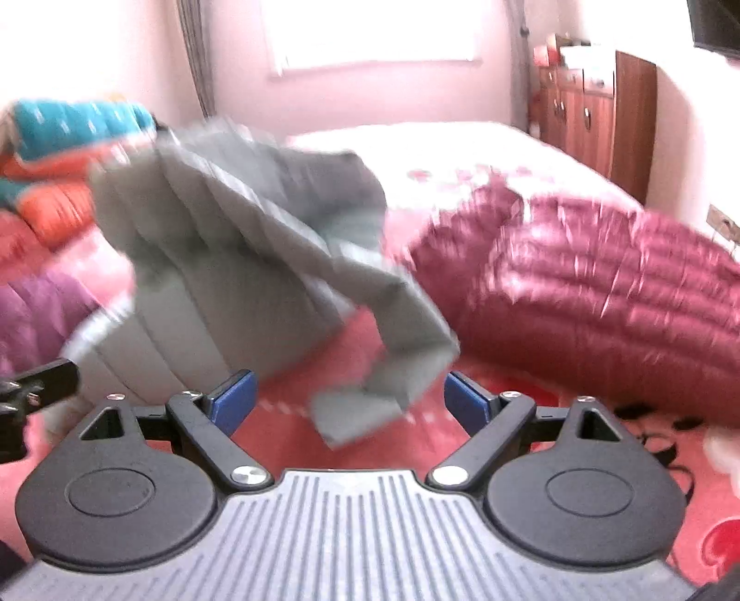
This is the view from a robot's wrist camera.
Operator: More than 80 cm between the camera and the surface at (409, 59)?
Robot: Yes
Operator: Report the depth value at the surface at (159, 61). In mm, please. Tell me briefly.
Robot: Along the camera's viewing axis, the surface at (159, 61) is 1590 mm out.
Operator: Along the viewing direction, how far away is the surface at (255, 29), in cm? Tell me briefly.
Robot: The camera is separated from the surface at (255, 29) by 167.6 cm.
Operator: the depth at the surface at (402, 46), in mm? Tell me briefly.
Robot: Looking through the camera, the surface at (402, 46) is about 1734 mm away.
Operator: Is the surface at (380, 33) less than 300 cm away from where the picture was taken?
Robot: Yes
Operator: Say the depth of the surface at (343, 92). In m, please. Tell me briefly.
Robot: The surface at (343, 92) lies at roughly 1.937 m from the camera.
